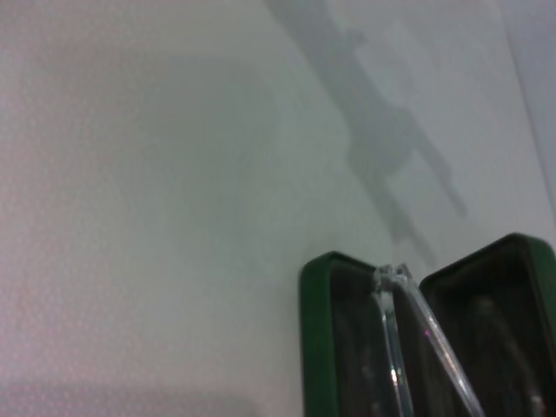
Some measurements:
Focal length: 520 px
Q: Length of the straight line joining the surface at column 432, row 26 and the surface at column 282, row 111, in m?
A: 0.268
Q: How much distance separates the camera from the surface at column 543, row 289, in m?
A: 0.199
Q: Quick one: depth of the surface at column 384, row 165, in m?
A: 0.317
